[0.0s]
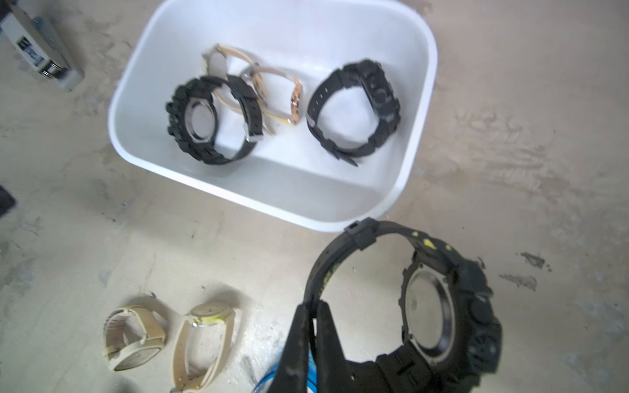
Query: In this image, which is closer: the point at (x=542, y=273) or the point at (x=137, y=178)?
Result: The nearer one is the point at (x=542, y=273).
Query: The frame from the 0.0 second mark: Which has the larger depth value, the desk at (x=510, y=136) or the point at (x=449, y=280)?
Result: That would be the desk at (x=510, y=136).
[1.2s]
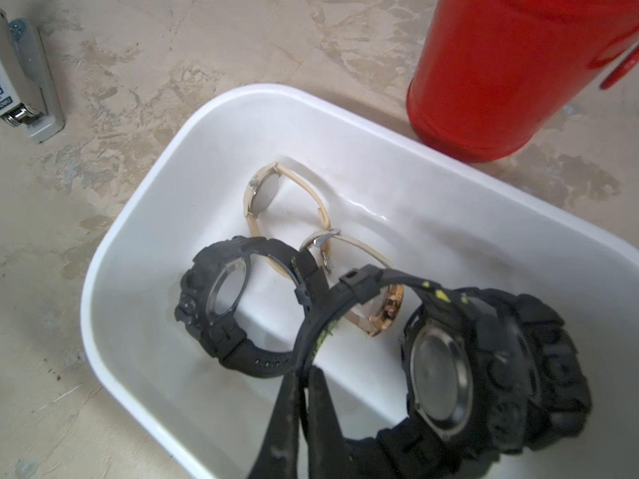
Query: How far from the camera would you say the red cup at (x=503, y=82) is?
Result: Close to 14.4 cm.
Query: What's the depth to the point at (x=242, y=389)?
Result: It's about 16.6 cm away.
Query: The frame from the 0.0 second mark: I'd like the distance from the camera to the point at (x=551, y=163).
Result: 18.4 cm, roughly.
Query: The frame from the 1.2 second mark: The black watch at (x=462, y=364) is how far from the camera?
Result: Roughly 11.0 cm.
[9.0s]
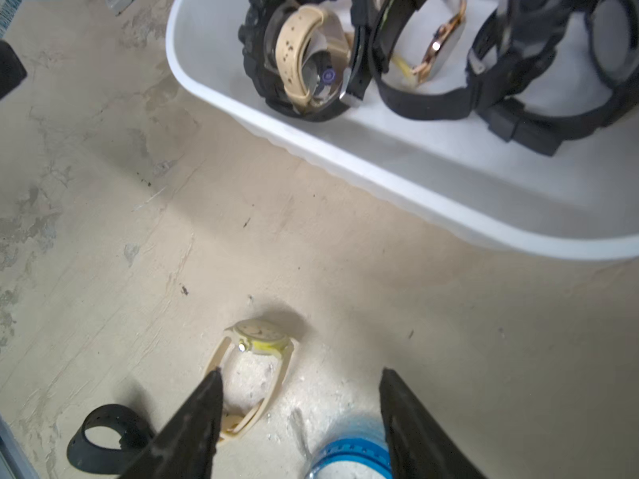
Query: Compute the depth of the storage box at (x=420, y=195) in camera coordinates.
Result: Looks like 9.9 cm.
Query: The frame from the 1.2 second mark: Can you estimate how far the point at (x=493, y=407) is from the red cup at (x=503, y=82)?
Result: I get 14.1 cm.
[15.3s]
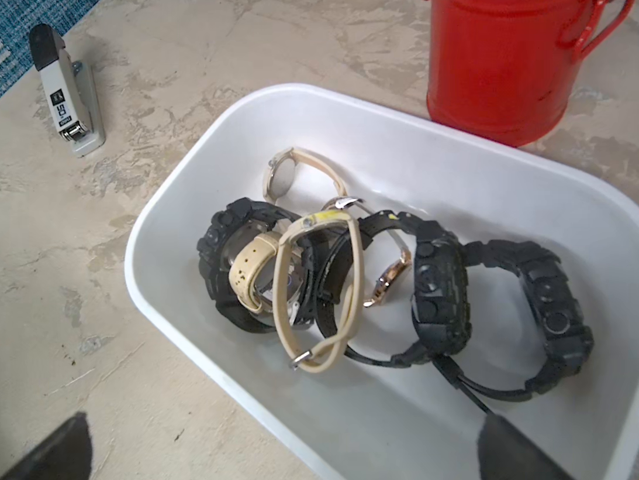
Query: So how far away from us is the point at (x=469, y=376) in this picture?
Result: Looks like 22.4 cm.
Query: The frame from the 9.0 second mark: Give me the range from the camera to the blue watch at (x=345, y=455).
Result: That's 14.8 cm.
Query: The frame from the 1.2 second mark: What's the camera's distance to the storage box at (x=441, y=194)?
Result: The depth is 14.7 cm.
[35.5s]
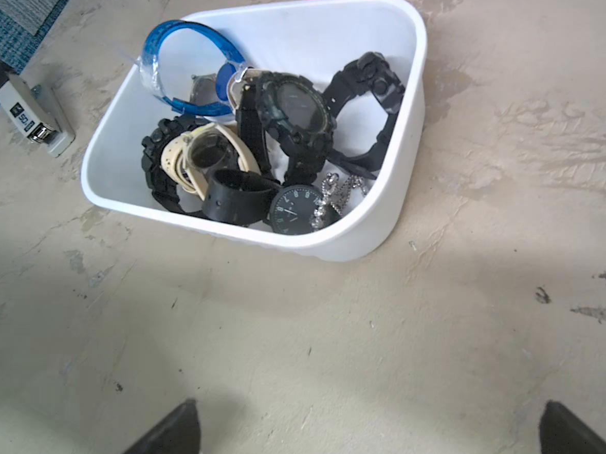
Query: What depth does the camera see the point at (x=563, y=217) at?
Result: That's 18.0 cm.
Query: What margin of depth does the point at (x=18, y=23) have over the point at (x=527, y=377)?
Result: About 51.9 cm.
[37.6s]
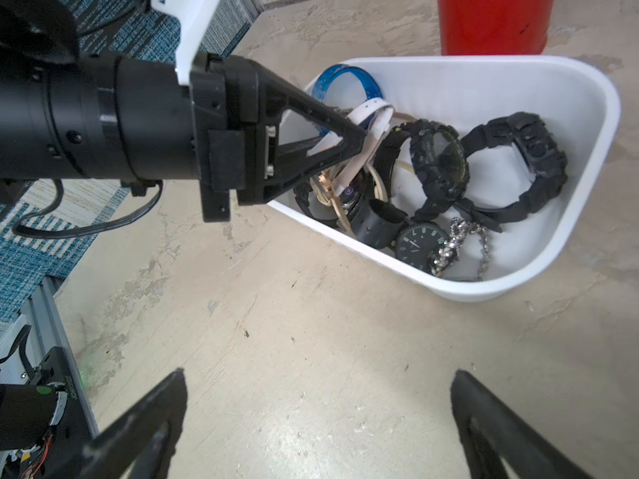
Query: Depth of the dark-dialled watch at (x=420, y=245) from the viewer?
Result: About 20.1 cm from the camera.
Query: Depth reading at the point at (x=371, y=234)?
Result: 18.0 cm.
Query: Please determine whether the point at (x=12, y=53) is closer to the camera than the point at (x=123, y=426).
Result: no
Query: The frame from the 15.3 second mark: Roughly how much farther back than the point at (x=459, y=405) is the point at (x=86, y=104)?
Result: Around 17.7 cm, I think.
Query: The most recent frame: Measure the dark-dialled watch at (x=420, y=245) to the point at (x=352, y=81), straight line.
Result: Estimated: 18.7 cm.
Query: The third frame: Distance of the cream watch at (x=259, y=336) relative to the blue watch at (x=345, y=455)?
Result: It comes to 7.6 cm.
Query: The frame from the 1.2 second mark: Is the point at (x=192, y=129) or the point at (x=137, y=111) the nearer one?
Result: Should be the point at (x=192, y=129).
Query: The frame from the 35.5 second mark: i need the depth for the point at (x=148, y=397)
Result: The point at (x=148, y=397) sits about 27.3 cm away.
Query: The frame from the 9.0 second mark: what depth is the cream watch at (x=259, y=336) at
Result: Roughly 15.1 cm.
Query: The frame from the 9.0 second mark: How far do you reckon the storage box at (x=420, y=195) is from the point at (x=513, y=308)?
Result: Straight line: 9.2 cm.
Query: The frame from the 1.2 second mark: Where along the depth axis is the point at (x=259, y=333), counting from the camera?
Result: The camera is 18.1 cm from the point at (x=259, y=333).
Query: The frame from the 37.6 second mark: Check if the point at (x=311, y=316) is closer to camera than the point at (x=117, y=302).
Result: yes
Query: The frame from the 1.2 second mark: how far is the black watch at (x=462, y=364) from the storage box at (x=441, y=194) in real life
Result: About 7.8 cm apart.
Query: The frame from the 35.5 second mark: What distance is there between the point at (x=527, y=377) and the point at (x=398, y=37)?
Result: Best guess: 21.0 cm.
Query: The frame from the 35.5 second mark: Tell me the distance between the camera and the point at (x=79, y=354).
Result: Somewhere near 32.3 cm.
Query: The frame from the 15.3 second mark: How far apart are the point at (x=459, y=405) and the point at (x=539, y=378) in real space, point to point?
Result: It comes to 4.2 cm.
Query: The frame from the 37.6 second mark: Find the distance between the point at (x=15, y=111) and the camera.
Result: 11.2 cm, roughly.
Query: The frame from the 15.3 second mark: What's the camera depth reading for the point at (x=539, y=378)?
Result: Maybe 19.6 cm.
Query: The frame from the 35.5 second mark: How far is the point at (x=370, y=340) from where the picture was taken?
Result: Close to 20.9 cm.
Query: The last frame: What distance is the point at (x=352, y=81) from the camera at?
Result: The camera is 28.7 cm from the point at (x=352, y=81).
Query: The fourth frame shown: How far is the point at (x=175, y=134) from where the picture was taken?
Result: It's roughly 36.2 cm from the lens.
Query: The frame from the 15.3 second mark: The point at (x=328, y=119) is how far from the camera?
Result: I'd say 26.4 cm.
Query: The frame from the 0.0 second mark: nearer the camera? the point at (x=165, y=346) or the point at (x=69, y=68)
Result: Should be the point at (x=165, y=346).
